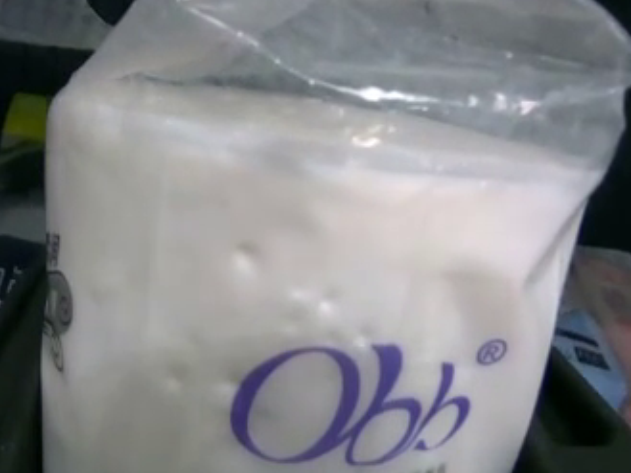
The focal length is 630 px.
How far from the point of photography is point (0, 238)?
0.371m

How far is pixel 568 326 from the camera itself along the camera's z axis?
517mm

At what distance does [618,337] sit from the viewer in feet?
1.767

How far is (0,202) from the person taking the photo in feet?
1.323
